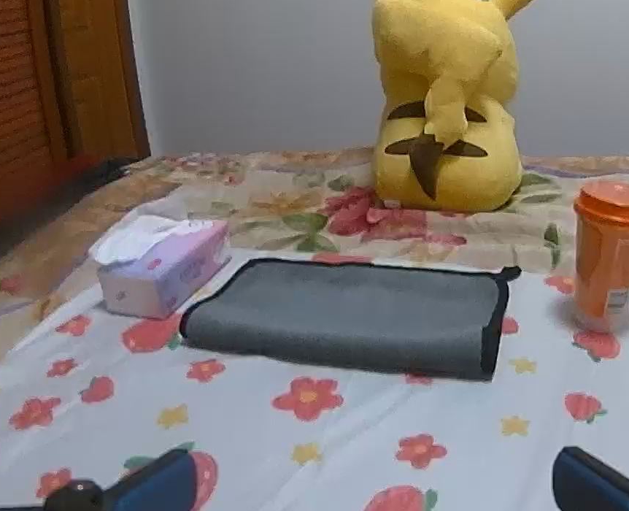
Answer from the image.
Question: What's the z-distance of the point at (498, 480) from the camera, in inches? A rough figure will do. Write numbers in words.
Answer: Thirteen inches.

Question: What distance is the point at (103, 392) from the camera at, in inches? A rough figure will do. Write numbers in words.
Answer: Eighteen inches.

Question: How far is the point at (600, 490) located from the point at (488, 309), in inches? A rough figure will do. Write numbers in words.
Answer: Seventeen inches.

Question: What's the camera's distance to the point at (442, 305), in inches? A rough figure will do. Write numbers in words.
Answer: Twenty-one inches.

